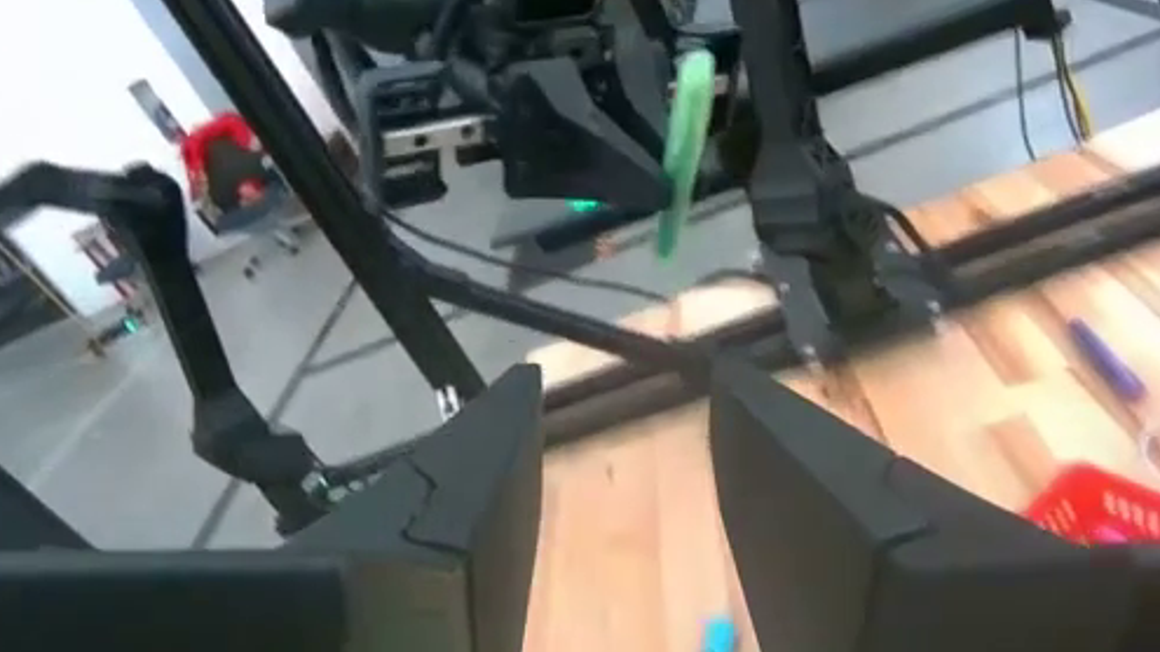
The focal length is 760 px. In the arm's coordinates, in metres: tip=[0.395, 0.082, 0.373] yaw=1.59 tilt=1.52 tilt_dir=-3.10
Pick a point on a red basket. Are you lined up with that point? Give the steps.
Red basket: at (1093, 507)
Going straight down, the gripper lands: below the picture
Error right in the picture ≈ 0.151 m
Error up in the picture ≈ 0.230 m
Picture right, in the arm's axes = (cos(yaw), sin(yaw)) = (cos(1.59), sin(1.59)) = (-0.019, 1.000)
Picture up, in the arm's axes = (-sin(yaw), cos(yaw)) = (-1.000, -0.019)
Move = error right × picture right + error up × picture up = 0.151 × (-0.019, 1.000) + 0.230 × (-1.000, -0.019) = (-0.233, 0.147) m
Target = tip + move = (0.395, 0.082) + (-0.233, 0.147) = (0.162, 0.229) m
Distance to move = √((-0.233)² + 0.147²) = 0.275 m
Lined up (within 0.02 m)? 0.275 ≥ 0.02, so no
